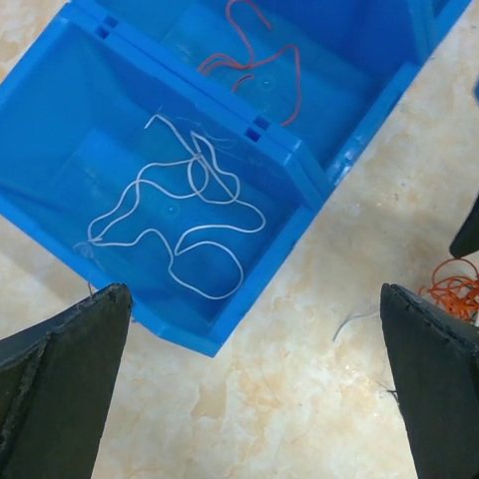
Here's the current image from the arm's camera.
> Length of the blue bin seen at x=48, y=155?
Approx. 24 cm
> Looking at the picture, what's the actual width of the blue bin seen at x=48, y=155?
Approx. 15 cm
